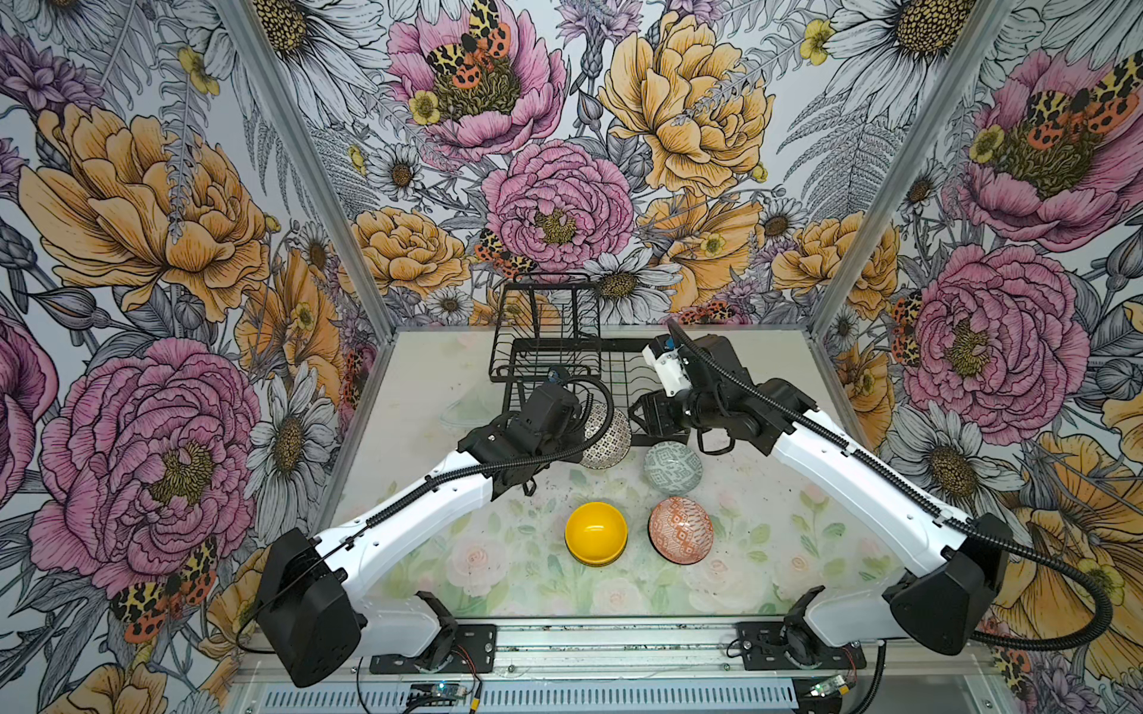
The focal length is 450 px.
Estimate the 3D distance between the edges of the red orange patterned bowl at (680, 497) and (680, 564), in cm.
11.9
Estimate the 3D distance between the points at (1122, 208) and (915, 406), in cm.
44.8
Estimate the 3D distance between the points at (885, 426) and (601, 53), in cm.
95.7
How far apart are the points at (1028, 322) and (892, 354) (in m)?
0.304
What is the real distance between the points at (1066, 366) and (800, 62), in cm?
63.8
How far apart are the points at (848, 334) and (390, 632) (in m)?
1.157
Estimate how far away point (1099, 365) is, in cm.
59.5
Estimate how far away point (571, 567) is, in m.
0.839
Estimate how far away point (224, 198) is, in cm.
71.2
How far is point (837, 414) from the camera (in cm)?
107.7
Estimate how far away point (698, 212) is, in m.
1.015
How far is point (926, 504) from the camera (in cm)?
43.8
